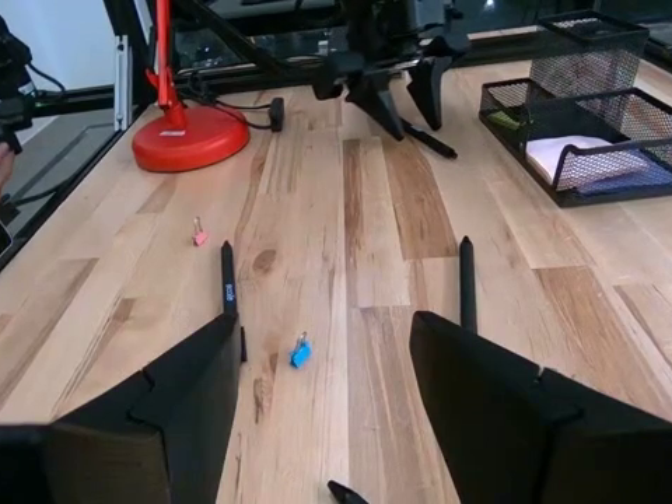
> Which side of the blue clip located at (300, 352), left or right in the camera view, faces away from the pink clip located at (199, 234)?
right
> Of the blue clip located at (300, 352) and the pink clip located at (199, 234), how many sit further right in the photo than the pink clip located at (199, 234): none or one?
one
